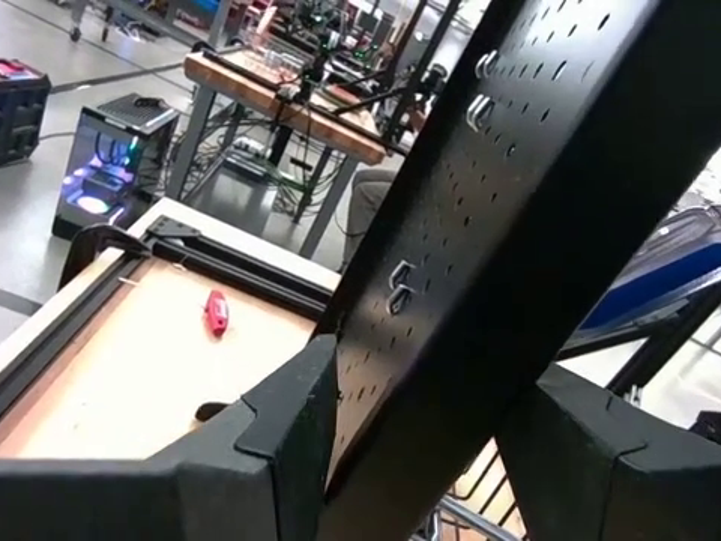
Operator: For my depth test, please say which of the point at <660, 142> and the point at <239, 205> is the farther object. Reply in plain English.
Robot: Between the point at <239, 205> and the point at <660, 142>, the one that lies farther from the camera is the point at <239, 205>.
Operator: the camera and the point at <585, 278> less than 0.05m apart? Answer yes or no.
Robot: No
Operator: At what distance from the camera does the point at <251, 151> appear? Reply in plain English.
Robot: Seen from the camera, the point at <251, 151> lies at a depth of 2.97m.
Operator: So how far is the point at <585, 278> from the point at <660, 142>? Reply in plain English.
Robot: The point at <585, 278> and the point at <660, 142> are 0.02m apart.
